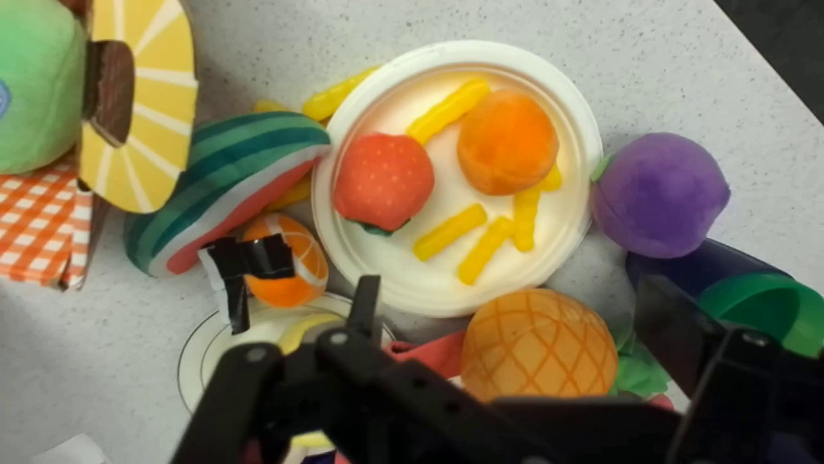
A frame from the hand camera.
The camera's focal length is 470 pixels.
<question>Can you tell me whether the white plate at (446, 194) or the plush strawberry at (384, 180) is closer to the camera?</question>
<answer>plush strawberry</answer>
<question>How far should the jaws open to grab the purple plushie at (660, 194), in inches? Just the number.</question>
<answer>2.4</answer>
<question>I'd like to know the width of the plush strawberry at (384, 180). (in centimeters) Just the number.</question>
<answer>5.2</answer>
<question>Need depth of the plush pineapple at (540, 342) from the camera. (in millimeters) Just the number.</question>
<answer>269</answer>
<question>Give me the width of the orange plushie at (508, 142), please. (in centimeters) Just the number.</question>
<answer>5.3</answer>
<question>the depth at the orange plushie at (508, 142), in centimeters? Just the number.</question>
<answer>23.3</answer>
